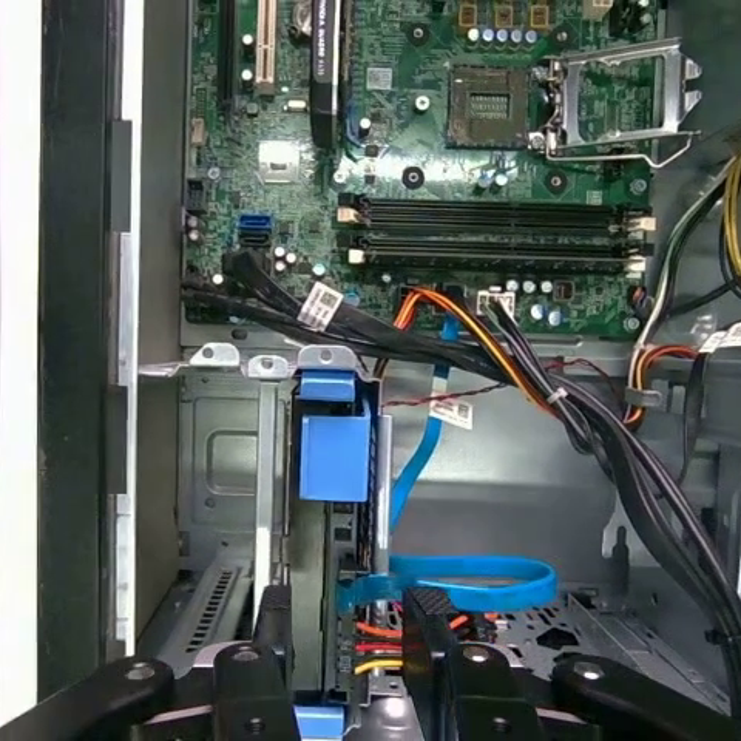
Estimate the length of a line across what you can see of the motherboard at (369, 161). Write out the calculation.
Actual size ≈ 24.7 cm
Edge pixels: (187, 156), (650, 170)
Size in the image = √((650 − 187)² + (170 − 156)²) = 463 px
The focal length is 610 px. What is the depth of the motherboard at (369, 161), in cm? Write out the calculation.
Distance = focal length × actual size / size in the image = 610 × 24.7 / 463 = 32.5 cm
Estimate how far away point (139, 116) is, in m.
0.18
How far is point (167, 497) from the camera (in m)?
0.32
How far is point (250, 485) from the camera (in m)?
0.35
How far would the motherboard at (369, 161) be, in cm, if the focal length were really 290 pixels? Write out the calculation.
Distance = focal length × actual size / size in the image = 290 × 24.7 / 463 = 15.5 cm
